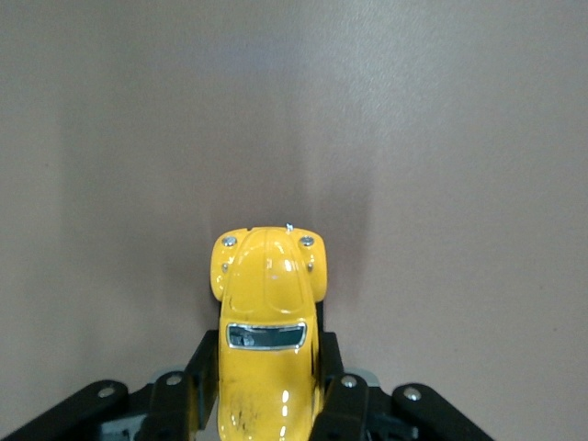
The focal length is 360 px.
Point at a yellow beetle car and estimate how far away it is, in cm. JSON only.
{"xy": [268, 270], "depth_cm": 13.3}
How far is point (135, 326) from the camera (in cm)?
16.6
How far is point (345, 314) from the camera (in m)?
0.167
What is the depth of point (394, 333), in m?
0.169
